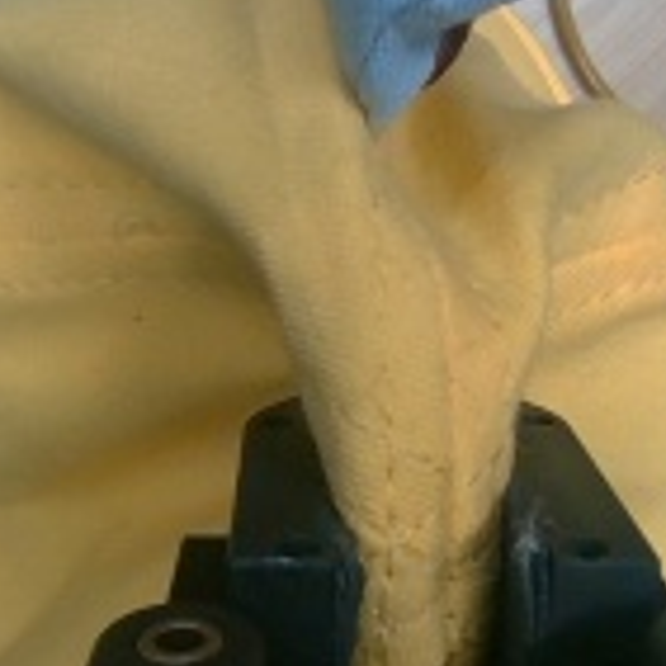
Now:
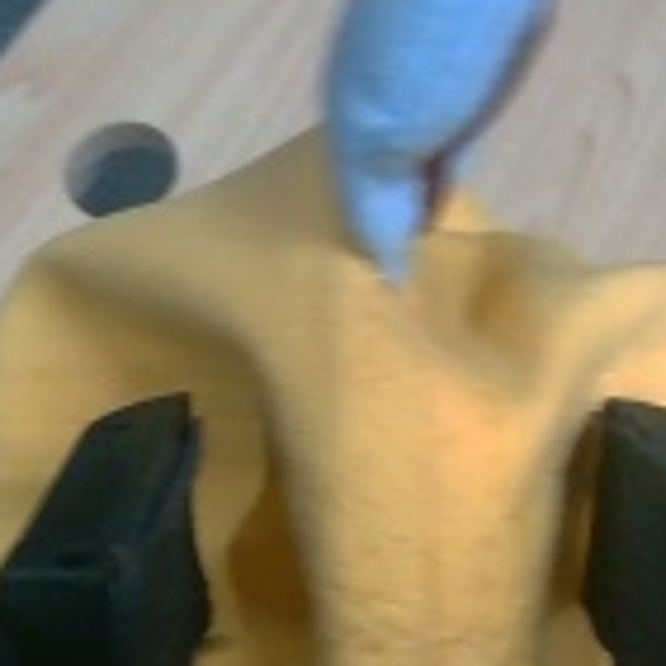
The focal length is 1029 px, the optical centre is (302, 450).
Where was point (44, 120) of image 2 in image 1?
out of view
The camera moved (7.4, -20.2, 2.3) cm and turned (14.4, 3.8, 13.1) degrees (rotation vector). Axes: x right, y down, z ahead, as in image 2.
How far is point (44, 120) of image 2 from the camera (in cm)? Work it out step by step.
Same point in image 1: out of view, so can't triangulate
Depth by eye ≈ 45.7 cm
